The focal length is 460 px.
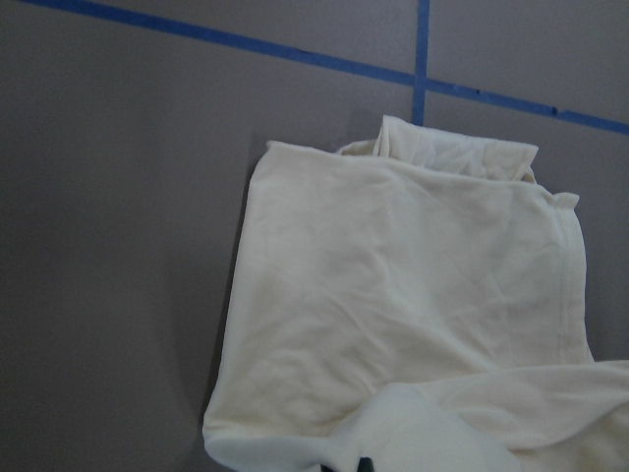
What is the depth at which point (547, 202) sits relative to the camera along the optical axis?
0.353m

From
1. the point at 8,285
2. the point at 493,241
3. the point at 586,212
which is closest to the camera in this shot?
the point at 8,285

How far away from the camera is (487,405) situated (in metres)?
0.304

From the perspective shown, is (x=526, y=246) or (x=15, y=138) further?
(x=526, y=246)

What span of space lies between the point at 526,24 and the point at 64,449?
1.515ft

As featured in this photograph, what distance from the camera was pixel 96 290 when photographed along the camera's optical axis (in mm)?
289

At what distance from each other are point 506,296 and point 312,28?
249mm

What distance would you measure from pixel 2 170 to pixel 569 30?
17.71 inches

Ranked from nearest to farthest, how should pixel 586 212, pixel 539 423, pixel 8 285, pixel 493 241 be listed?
pixel 8 285
pixel 539 423
pixel 493 241
pixel 586 212

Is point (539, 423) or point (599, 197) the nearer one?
point (539, 423)

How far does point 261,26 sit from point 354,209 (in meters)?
0.155

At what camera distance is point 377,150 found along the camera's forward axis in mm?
332

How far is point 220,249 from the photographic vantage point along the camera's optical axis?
0.308 meters

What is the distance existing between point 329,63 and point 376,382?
23.3 cm

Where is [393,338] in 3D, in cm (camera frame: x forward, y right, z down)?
(31.2, 5.4, 6.8)

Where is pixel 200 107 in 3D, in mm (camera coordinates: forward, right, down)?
(321, -81, -92)

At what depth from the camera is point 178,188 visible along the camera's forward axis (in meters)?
0.310

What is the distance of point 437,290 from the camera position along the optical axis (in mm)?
332

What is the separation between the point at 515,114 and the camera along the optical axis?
1.210ft

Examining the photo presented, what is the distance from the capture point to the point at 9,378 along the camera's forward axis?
0.893 ft

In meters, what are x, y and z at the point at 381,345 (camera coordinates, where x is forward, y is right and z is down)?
(0.310, 0.045, 0.072)
